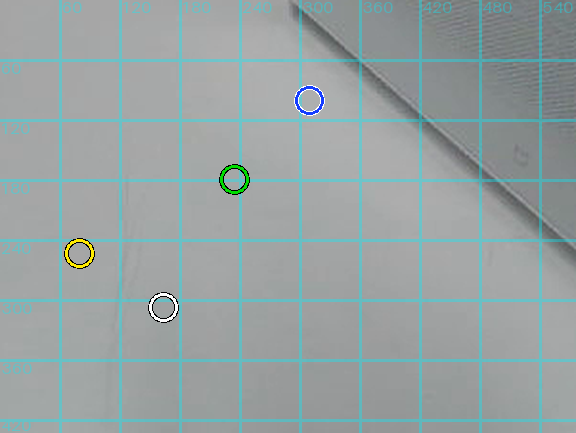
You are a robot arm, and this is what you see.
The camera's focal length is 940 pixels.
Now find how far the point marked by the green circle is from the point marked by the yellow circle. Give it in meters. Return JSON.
{"estimate_m": 0.083}
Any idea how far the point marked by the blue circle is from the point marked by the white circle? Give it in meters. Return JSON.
{"estimate_m": 0.143}
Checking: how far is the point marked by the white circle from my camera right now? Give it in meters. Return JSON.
{"estimate_m": 0.417}
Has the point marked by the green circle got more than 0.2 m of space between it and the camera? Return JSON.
{"estimate": true}
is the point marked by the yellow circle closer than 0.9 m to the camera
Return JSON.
{"estimate": true}
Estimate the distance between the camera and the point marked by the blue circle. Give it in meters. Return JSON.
{"estimate_m": 0.494}
